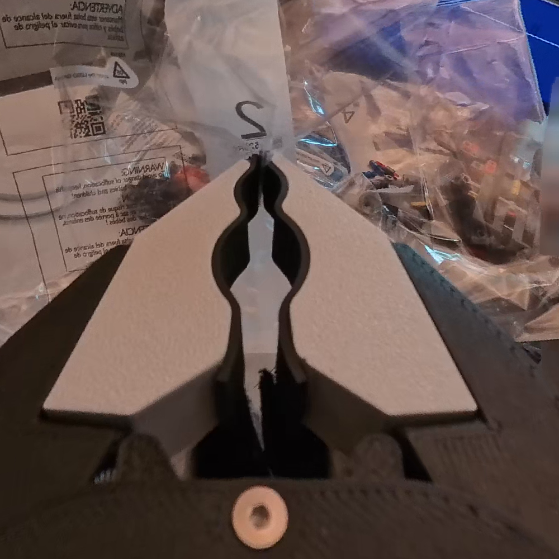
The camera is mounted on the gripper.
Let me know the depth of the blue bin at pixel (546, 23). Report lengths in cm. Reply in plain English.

The depth of the blue bin at pixel (546, 23) is 56.7 cm.

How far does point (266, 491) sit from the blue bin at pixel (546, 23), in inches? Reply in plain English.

The distance separating the blue bin at pixel (546, 23) and point (266, 491) is roughly 28.5 in.

